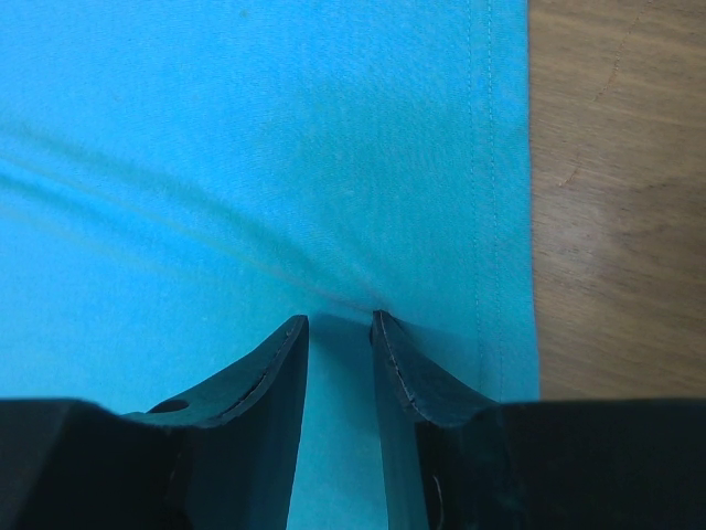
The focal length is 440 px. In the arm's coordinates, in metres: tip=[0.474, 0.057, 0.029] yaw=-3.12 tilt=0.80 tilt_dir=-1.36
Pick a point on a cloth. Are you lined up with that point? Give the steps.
Cloth: at (224, 168)
Where the gripper would land, going straight down: (342, 321)
Error right in the image: about -0.041 m
Error up in the image: about 0.054 m
Image right, in the arm's axes = (cos(yaw), sin(yaw)) = (cos(-3.12), sin(-3.12)) = (-1.000, -0.022)
Image up, in the arm's axes = (-sin(yaw), cos(yaw)) = (0.022, -1.000)
Move = error right * image right + error up * image up = -0.041 * (-1.000, -0.022) + 0.054 * (0.022, -1.000) = (0.042, -0.053) m
Target = tip + move = (0.474, 0.057) + (0.042, -0.053) = (0.516, 0.004) m
Distance to move = sqrt(0.042^2 + (-0.053)^2) = 0.068 m
Lined up (within 0.02 m)? 0.068 >= 0.02, so no
